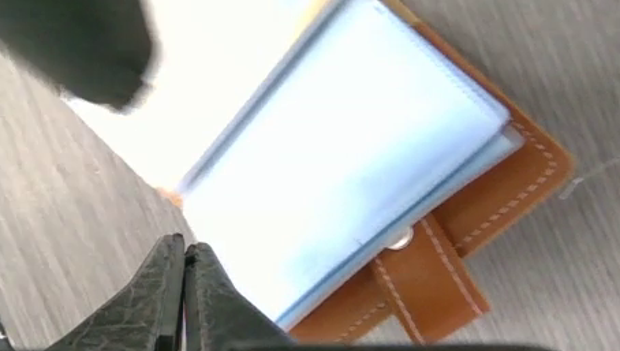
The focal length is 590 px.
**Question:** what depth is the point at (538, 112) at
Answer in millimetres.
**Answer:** Roughly 187 millimetres.

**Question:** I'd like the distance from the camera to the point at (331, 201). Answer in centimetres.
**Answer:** Somewhere near 17.5 centimetres.

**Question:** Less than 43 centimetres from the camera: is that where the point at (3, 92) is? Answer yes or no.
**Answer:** Yes

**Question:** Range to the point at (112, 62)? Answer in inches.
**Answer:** Approximately 3.1 inches.

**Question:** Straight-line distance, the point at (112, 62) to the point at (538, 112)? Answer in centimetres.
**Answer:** I'd say 14.2 centimetres.

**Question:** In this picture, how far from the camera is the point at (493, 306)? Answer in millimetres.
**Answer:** It's 202 millimetres away.

